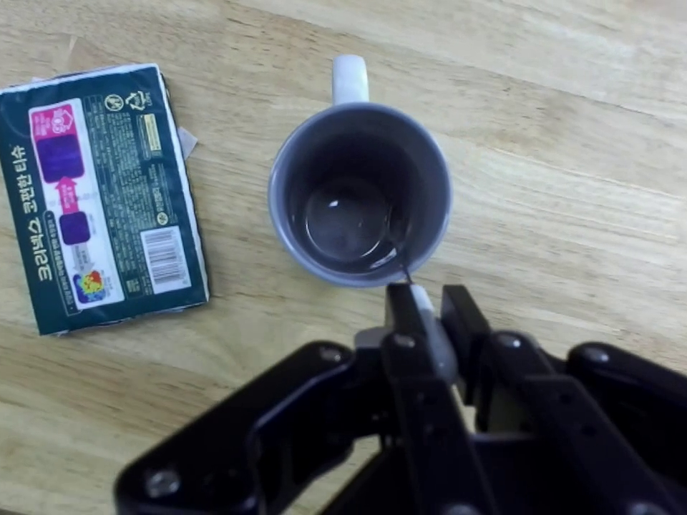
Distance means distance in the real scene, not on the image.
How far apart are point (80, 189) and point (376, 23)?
228 millimetres

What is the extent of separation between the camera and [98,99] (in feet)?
1.083

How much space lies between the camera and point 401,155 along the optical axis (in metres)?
0.277

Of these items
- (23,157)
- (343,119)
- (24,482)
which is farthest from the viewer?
(24,482)

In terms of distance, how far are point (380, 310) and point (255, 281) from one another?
8.9 centimetres

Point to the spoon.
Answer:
[439,347]

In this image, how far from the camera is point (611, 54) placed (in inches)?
14.91

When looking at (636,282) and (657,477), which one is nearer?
(657,477)

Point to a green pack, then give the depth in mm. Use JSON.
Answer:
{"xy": [99, 203], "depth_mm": 327}

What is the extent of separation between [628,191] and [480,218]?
0.109 meters

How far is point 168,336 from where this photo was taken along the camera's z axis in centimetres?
36.1

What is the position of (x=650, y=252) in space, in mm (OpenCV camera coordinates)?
(219, -3, 379)

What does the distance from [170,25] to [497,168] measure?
0.817ft

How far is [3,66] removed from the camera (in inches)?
14.02

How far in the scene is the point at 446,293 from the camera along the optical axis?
0.164m

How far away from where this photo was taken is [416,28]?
37.2cm

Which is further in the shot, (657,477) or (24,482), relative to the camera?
(24,482)

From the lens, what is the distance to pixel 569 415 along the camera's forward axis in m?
0.094

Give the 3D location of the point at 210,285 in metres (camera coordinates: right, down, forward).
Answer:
(-0.092, 0.020, 0.363)
